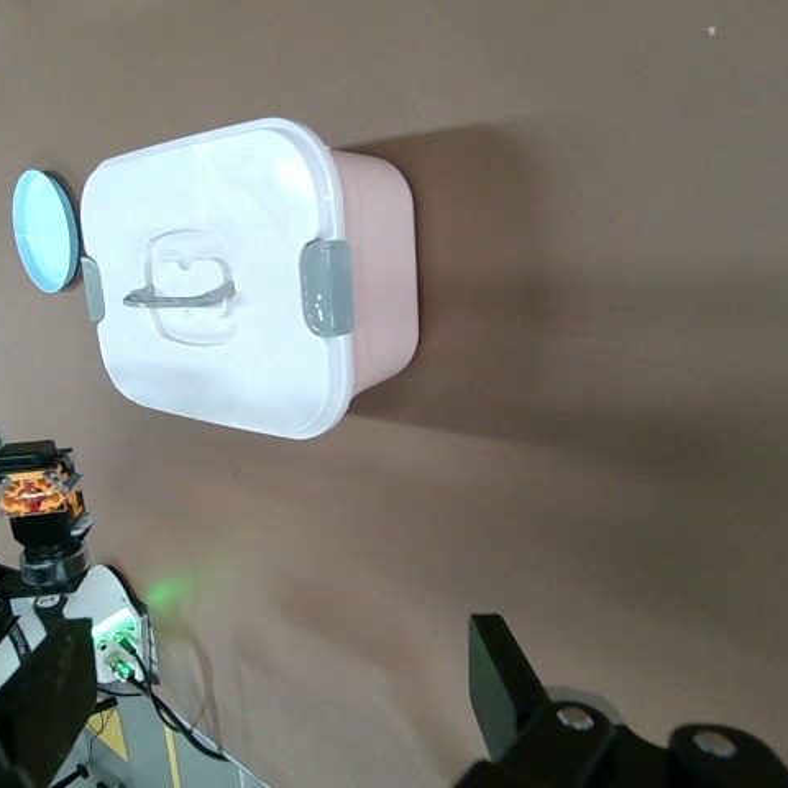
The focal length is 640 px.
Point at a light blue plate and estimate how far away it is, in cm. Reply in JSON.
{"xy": [45, 220], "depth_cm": 98.0}
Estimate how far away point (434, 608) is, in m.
0.647
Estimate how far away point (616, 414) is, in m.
0.479
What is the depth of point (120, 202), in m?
0.579
